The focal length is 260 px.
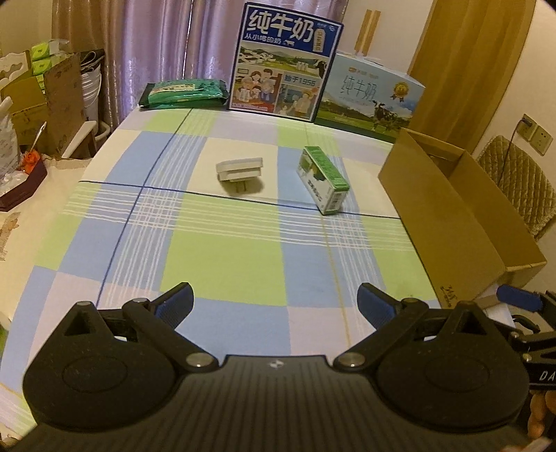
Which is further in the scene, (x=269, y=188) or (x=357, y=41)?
(x=357, y=41)

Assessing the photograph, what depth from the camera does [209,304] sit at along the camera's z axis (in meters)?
0.268

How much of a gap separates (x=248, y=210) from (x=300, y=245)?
93mm

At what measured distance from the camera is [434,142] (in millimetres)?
454

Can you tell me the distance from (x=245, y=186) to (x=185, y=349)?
365 mm

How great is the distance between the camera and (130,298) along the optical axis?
9.72 inches

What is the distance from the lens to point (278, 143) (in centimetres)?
53.0

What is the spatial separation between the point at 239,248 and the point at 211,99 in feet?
1.374

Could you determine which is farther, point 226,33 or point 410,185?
point 226,33

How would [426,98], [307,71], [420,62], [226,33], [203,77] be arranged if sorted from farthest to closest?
[203,77]
[226,33]
[426,98]
[420,62]
[307,71]

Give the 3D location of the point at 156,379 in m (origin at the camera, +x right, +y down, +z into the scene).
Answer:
(-0.028, 0.037, 0.048)

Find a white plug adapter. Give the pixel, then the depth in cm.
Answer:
(240, 171), 37.2 cm

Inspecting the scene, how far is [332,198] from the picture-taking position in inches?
15.14

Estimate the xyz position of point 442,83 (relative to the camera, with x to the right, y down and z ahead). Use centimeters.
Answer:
(56.9, -47.2, 65.6)

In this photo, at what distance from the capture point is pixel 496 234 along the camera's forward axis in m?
0.390

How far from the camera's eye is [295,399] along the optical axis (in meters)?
0.047

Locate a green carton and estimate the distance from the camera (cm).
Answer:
(323, 179), 39.4 cm

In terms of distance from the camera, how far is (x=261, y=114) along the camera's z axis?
611mm

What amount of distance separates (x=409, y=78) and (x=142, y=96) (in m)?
0.688

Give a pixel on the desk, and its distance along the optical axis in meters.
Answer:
(226, 264), 0.310 meters
